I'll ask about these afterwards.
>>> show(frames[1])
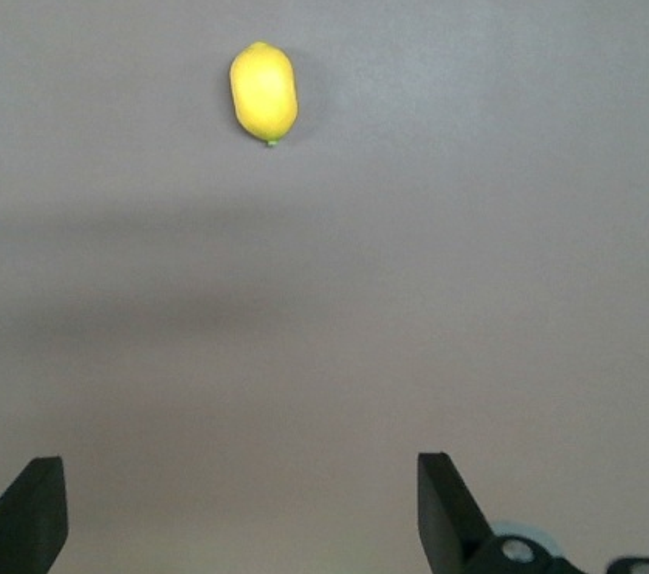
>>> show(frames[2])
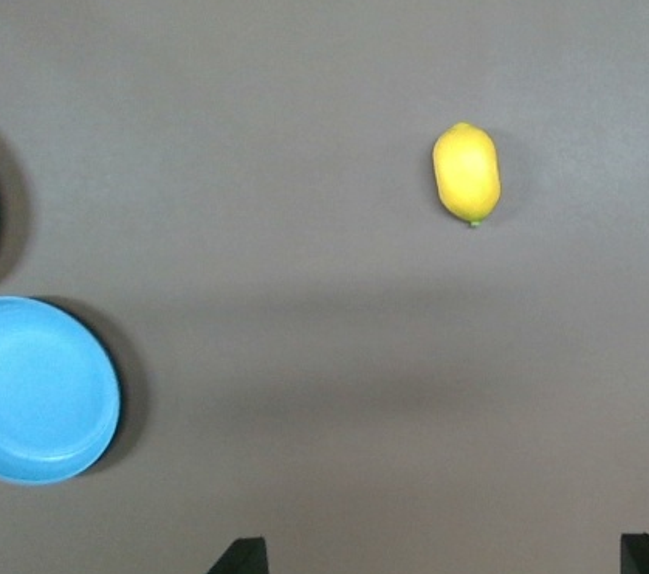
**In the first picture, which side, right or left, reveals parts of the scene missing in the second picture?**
Right.

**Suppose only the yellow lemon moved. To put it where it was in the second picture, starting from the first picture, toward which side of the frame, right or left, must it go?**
Right.

